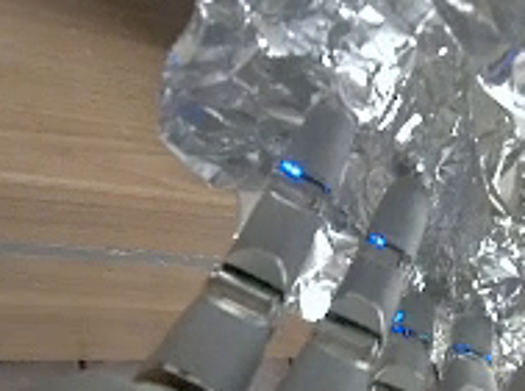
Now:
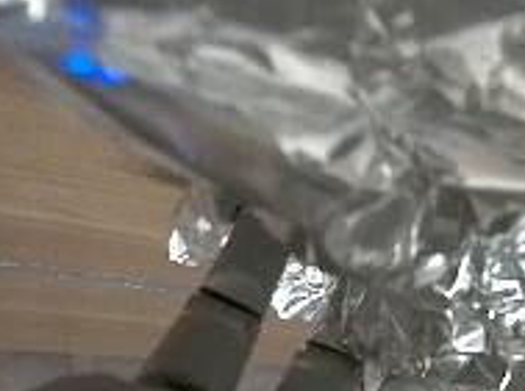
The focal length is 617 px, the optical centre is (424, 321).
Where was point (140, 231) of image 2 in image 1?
[225, 200]
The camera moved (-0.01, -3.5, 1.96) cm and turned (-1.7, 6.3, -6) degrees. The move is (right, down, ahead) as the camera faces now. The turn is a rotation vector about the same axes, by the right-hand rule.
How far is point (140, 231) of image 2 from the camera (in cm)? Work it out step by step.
Same point in image 1: (225, 200)
Lens distortion: small, but non-square pixels can throw off triangulation
Estimated depth ≈ 23.7 cm
